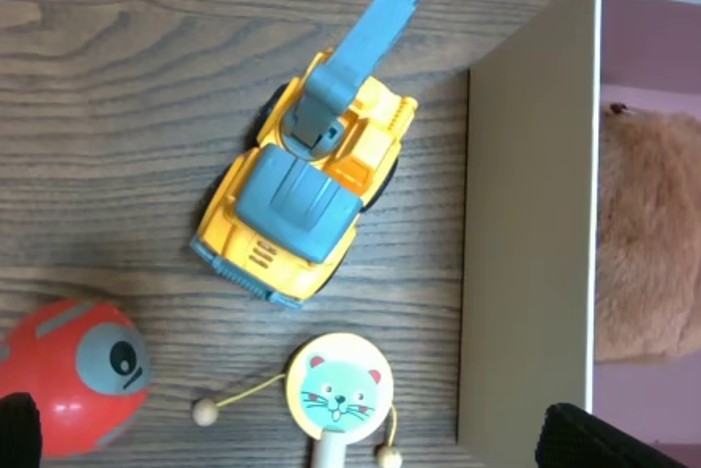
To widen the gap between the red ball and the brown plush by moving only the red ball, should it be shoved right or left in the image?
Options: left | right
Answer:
left
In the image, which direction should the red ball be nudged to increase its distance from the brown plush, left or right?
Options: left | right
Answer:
left
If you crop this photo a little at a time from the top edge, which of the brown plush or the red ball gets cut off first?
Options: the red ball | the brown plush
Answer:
the brown plush
